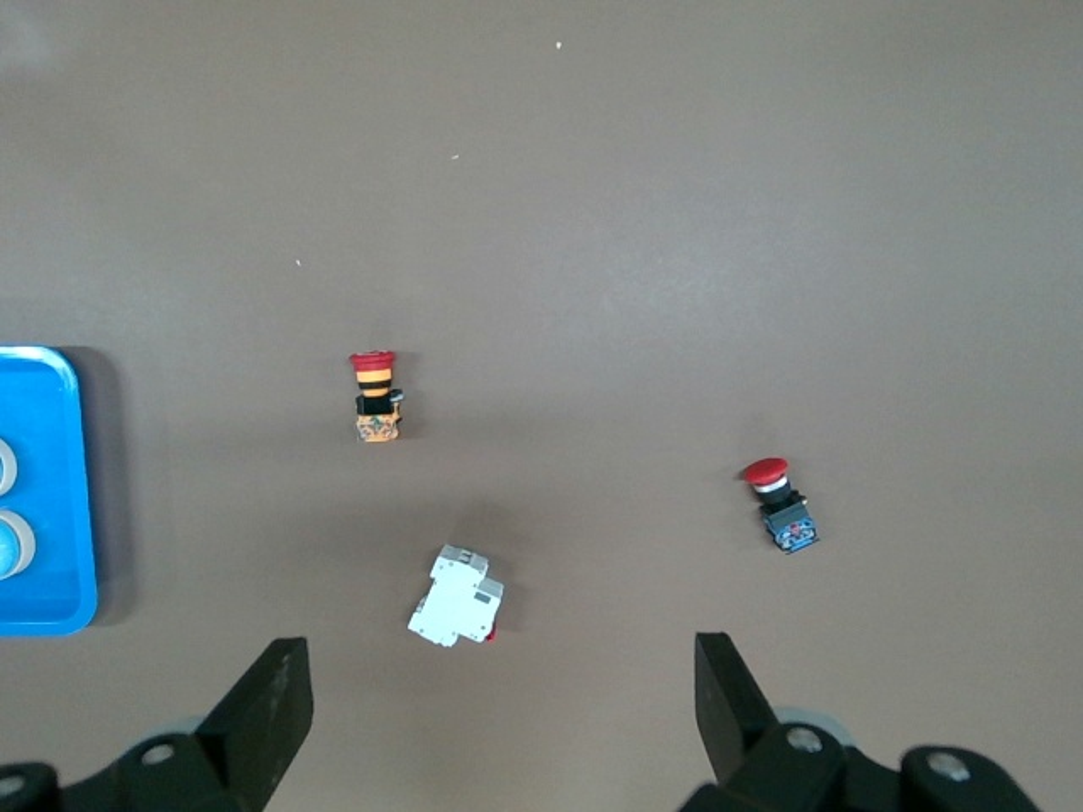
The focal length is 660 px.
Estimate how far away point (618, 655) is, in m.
0.609
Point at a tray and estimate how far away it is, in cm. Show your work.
Pixel: (49, 508)
Endpoints: (50, 349), (50, 636)
Apparent size = 636 − 349 = 287 px
Actual size ≈ 26.5 cm
Depth = focal length × actual size ÷ apparent size = 660 × 26.5 ÷ 287 = 60.9 cm
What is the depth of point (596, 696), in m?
0.614
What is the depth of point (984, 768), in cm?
9.4
